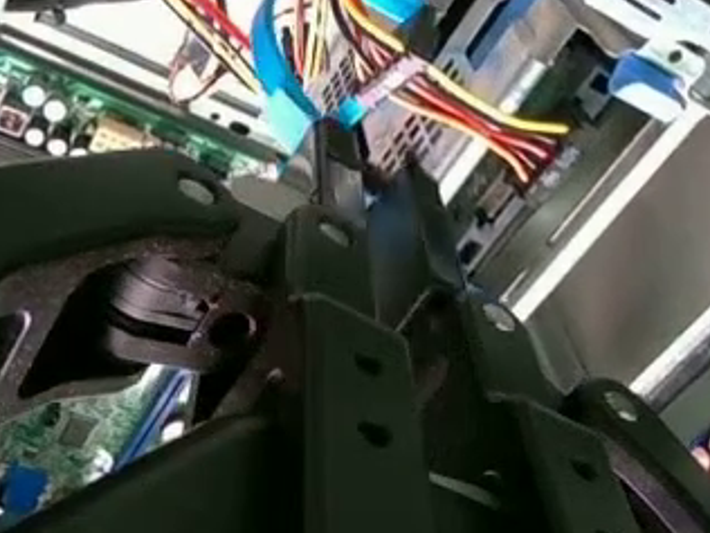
What's the distance to pixel [684, 93] from the camera position?
about 21.4 centimeters
What distance separates pixel [252, 165] from the camera?
about 36.8 centimeters
Find the depth of pixel [684, 48].
about 20.4 centimeters
